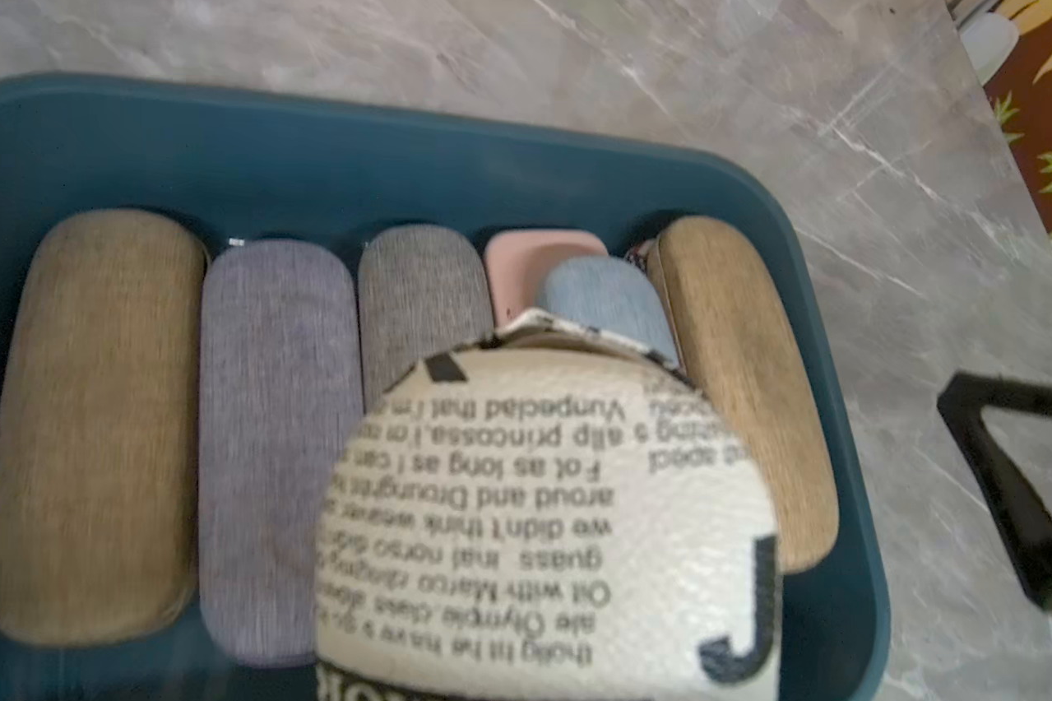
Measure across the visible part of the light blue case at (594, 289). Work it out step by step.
True size: about 5.7 cm
Opposite edges: (550, 271), (667, 320)
Size in the image = sqrt((667 - 550)^2 + (320 - 271)^2) = 127 px
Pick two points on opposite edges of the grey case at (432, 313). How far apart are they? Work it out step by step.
True size: about 5.8 cm
Opposite edges: (359, 318), (492, 310)
Size in the image = sqrt((492 - 359)^2 + (318 - 310)^2) = 133 px
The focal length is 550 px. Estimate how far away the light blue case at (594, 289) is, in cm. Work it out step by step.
Depth = focal length * true size / size in the image = 550 * 5.7 / 127 = 24.7 cm
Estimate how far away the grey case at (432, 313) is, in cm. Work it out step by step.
Depth = focal length * true size / size in the image = 550 * 5.8 / 133 = 24.0 cm
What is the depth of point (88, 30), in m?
0.276
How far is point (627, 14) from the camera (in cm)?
39.4
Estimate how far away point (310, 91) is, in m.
0.303
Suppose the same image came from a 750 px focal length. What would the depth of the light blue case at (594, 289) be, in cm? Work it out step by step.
Depth = focal length * true size / size in the image = 750 * 5.7 / 127 = 33.7 cm
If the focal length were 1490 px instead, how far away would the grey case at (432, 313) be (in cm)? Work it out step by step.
Depth = focal length * true size / size in the image = 1490 * 5.8 / 133 = 65.0 cm
